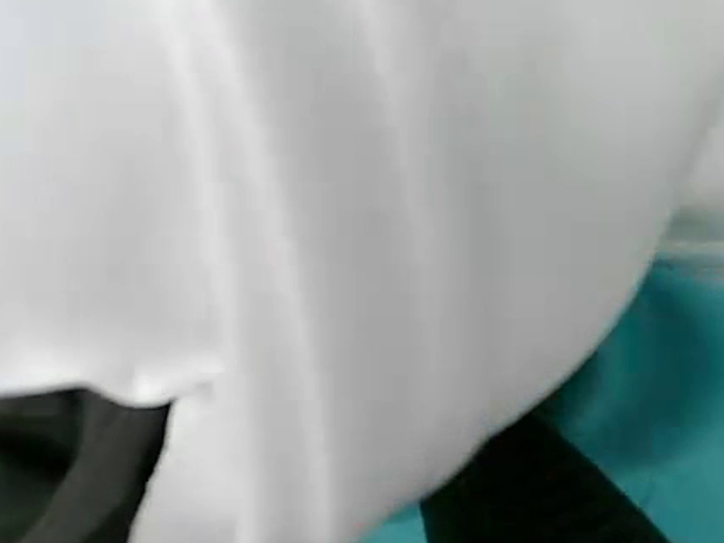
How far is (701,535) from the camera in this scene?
15.8 centimetres

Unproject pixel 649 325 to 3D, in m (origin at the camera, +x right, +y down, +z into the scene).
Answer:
(0.056, 0.011, 0.147)

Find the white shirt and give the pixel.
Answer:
(316, 133)

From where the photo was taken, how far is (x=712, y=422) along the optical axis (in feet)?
0.494

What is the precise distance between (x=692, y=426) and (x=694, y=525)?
0.022 m

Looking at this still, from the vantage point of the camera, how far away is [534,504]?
111 mm

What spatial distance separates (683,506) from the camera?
0.157 meters

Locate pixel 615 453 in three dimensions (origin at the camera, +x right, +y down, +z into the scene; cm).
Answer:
(5.1, 3.7, 15.6)

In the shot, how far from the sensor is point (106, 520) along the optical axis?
11.0 centimetres

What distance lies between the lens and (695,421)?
0.497 feet

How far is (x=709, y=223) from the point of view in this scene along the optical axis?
0.134m

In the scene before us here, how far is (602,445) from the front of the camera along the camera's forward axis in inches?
6.12
